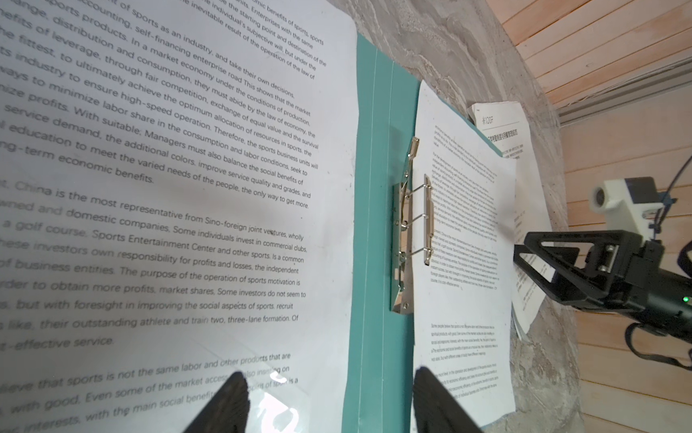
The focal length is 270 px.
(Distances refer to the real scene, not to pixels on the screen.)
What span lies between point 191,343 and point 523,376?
0.426 m

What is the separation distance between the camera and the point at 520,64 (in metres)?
0.520

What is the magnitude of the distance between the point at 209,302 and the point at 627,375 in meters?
0.806

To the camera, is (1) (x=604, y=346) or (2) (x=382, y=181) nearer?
(2) (x=382, y=181)

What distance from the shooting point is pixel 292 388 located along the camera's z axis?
14.6 cm

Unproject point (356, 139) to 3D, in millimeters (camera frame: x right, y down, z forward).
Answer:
(7, -53, 205)

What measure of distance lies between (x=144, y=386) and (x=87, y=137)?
98mm

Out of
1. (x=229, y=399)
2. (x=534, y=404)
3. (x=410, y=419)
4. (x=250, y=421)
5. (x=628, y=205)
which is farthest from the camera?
(x=534, y=404)

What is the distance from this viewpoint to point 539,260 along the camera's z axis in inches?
14.95

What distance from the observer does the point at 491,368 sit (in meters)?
0.303

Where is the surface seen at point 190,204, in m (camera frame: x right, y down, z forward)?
(-0.075, -0.005, 0.125)

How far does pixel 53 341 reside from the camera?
8.9cm

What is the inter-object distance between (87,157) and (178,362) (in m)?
0.088

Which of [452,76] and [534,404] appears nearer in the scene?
[452,76]

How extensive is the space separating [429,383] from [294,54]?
0.183 metres

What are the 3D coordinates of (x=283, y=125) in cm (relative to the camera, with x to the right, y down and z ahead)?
(-3.9, -5.2, 16.5)

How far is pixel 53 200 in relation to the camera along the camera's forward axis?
0.310 ft

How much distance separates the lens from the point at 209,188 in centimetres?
13.2

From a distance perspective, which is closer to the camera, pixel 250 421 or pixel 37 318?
pixel 37 318

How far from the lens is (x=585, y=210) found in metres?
0.670

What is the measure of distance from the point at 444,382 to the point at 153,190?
0.261 meters

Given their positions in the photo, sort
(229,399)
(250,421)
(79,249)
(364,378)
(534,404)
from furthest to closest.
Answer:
(534,404)
(364,378)
(250,421)
(79,249)
(229,399)

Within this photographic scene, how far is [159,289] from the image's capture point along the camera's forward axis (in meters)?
0.112
